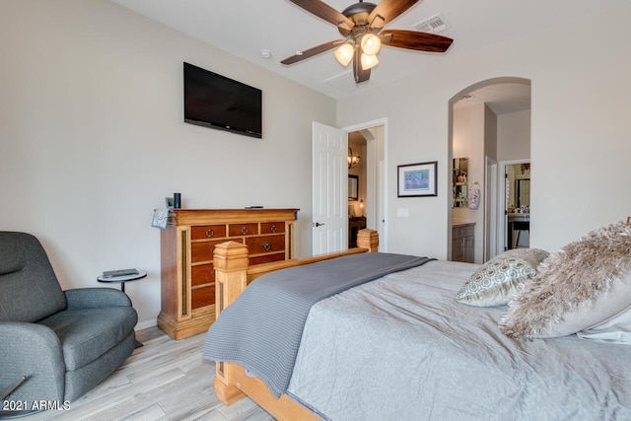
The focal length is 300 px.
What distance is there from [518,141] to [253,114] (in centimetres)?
476

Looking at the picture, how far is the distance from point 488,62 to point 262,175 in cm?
286

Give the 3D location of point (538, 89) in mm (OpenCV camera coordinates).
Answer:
(2219, -1205, 2963)

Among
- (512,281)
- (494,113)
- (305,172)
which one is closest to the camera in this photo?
(512,281)

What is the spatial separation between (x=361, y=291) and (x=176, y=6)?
9.32ft

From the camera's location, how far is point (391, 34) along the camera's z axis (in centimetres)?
203

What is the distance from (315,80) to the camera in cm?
406

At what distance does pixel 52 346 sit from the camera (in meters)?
1.56

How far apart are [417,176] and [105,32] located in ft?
11.5

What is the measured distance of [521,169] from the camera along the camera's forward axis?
23.1 feet

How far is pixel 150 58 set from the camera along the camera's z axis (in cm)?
280

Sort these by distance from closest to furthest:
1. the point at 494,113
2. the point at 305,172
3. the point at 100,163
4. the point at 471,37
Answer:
the point at 100,163, the point at 471,37, the point at 305,172, the point at 494,113

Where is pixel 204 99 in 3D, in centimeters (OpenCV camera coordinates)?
(-116, -116, 312)

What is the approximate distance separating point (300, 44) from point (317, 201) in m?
1.91

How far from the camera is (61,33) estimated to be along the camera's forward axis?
7.66 feet

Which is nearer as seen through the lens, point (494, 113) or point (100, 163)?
point (100, 163)

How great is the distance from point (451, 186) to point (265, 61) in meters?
2.71

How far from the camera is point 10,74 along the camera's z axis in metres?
2.13

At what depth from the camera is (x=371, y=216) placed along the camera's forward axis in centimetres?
604

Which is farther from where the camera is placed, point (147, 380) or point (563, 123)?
point (563, 123)

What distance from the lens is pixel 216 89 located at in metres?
3.22

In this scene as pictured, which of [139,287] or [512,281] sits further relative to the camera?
[139,287]

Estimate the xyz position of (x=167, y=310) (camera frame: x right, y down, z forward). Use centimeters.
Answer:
(-138, 93, 278)
